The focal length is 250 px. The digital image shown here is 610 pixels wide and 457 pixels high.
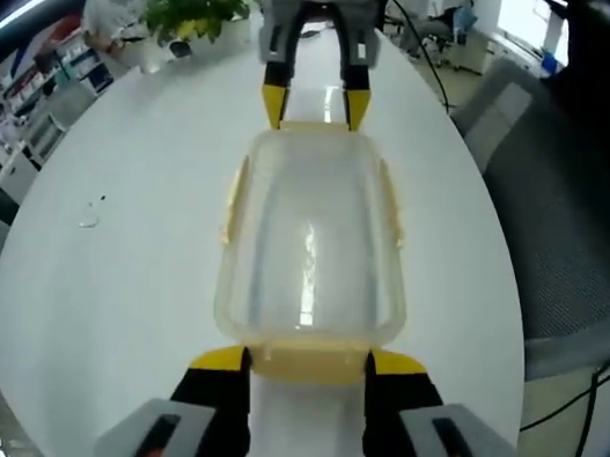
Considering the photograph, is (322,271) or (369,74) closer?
(322,271)

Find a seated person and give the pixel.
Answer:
[116, 1]

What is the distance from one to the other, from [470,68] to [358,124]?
3.790 meters

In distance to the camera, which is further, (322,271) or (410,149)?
(410,149)

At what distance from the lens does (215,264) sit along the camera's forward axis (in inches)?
9.24

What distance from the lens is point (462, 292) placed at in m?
0.202

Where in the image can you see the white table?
(116, 296)

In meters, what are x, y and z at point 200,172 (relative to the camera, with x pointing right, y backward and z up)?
(-0.141, -0.305, 0.076)

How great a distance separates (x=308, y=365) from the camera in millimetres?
107

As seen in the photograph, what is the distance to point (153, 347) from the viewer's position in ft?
0.624

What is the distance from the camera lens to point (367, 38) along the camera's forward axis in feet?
0.500

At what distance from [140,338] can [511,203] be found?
53.5cm

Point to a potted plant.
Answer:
[203,7]

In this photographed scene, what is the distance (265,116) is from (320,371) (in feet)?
1.207

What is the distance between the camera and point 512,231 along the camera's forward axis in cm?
28.0

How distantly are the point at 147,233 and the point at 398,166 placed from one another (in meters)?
0.329

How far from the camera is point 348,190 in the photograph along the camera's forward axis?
8.16 inches

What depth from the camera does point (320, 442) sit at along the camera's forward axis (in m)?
0.144

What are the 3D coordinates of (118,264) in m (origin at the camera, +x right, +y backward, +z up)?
(-0.235, -0.241, -0.043)

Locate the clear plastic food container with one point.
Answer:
(310, 238)

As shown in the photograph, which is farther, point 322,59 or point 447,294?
point 322,59

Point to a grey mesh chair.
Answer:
(567, 238)
